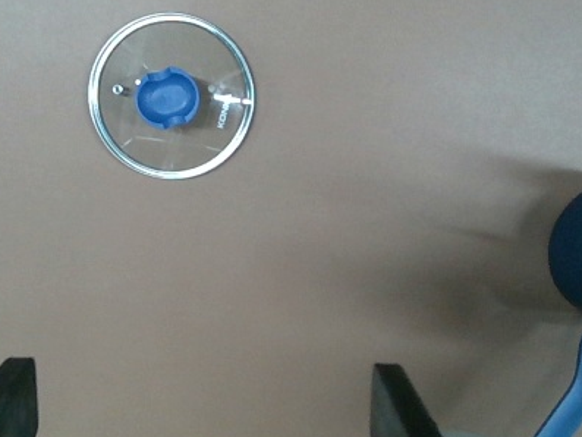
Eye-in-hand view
What's the camera's distance to the spot at pixel (276,387)? In cm, please. No need to be exact. Write numbers in words.
Answer:
Sixty-seven centimetres
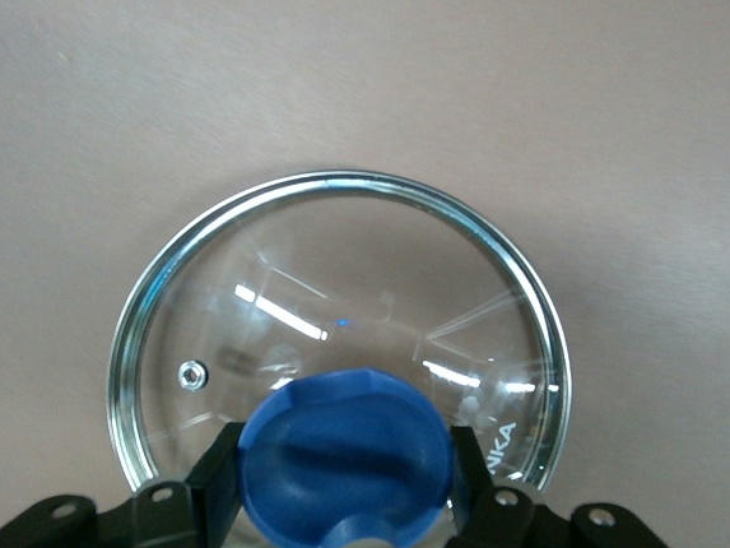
What's the camera's distance to the spot at pixel (73,190)? In cm, please. No need to be exact. Write numbers in words.
Answer:
Nineteen centimetres
